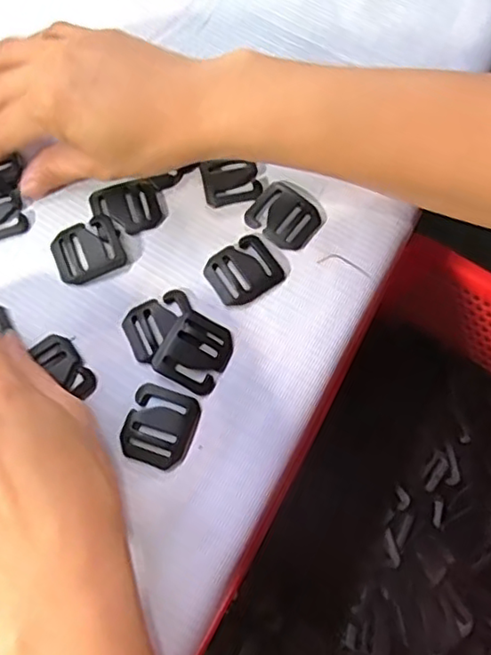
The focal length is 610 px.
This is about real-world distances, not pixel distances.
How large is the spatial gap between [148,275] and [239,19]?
0.566ft

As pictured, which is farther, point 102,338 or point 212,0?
point 212,0

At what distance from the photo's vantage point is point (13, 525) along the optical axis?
22.1cm

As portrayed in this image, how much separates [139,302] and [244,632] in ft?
0.707

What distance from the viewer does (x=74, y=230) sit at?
1.028 ft

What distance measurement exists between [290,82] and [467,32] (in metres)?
0.160

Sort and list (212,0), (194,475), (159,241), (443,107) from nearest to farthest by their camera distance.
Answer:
(443,107) → (194,475) → (159,241) → (212,0)

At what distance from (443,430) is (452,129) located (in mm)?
232

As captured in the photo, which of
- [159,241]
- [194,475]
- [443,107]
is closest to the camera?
[443,107]

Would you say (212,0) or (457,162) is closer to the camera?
(457,162)

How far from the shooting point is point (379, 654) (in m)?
0.381

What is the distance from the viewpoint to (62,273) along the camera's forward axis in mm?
311

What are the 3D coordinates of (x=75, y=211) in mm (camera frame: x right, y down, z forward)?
(-92, -62, 321)

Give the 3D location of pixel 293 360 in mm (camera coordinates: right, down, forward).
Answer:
(24, 16, 302)

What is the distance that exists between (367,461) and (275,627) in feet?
0.372

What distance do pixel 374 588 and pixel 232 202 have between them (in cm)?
25.2

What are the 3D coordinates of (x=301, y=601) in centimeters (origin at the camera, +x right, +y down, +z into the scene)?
(3.4, 16.6, 39.0)

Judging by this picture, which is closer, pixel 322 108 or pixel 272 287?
pixel 322 108

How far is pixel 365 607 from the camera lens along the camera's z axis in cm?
38.8

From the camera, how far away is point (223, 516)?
0.284m

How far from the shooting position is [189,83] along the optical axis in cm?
26.4

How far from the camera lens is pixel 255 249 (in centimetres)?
31.4

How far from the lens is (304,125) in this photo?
0.857 feet
